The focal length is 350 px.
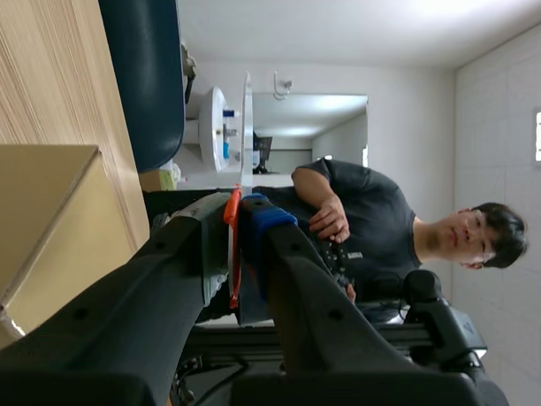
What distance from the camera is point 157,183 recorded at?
6.664ft

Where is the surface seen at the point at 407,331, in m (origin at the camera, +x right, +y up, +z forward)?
(0.338, -0.315, 0.847)

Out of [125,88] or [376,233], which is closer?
[125,88]

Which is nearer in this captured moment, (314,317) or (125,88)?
(314,317)

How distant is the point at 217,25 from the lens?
1954mm

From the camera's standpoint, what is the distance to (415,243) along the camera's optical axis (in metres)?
1.10

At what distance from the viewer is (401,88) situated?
8.288 feet

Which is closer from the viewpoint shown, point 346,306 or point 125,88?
point 346,306

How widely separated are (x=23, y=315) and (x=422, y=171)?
2760 mm

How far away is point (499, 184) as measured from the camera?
213.5 cm

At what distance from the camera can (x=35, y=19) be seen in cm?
28.3

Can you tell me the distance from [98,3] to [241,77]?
2.18m

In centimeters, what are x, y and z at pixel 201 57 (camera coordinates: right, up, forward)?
(-48.9, 102.3, 241.6)

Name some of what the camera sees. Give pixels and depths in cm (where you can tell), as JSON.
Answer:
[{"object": "disc", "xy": [247, 121]}, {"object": "person", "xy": [372, 227], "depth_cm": 106.1}, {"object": "box", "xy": [36, 217], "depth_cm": 13.4}]

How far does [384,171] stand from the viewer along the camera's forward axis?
2577 millimetres

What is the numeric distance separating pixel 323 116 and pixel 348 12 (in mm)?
1145

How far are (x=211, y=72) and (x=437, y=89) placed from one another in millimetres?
1666

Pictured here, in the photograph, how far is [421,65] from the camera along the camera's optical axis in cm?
246.3
